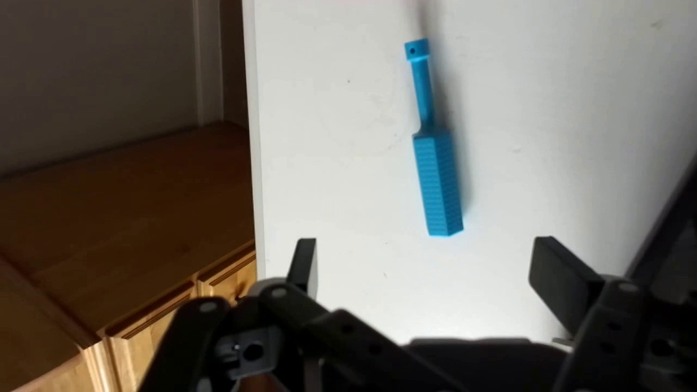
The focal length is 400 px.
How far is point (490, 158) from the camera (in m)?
0.226
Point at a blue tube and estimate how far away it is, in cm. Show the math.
Location: (417, 47)
Edge pixels: (416, 41), (427, 129)
Apparent span = sqrt((427 - 416)^2 + (129 - 41)^2) = 89 px
Physical span: about 4.7 cm
Depth = focal length * physical span / apparent span = 400 * 4.7 / 89 = 21.1 cm
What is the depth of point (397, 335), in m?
0.318
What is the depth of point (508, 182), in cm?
22.5
